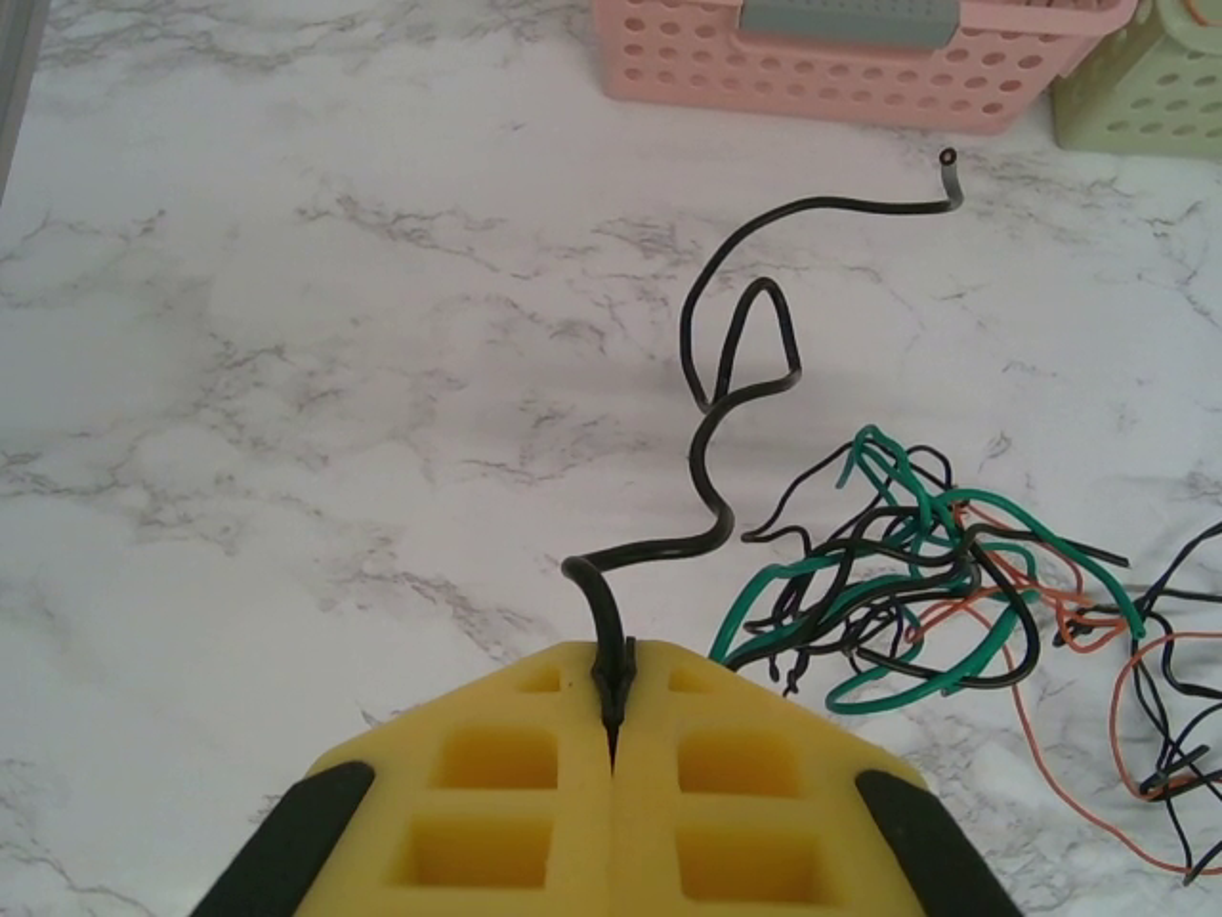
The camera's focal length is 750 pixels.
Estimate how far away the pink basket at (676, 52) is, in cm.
31.1
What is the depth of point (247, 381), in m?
0.329
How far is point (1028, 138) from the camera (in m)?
0.353
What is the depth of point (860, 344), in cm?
33.1
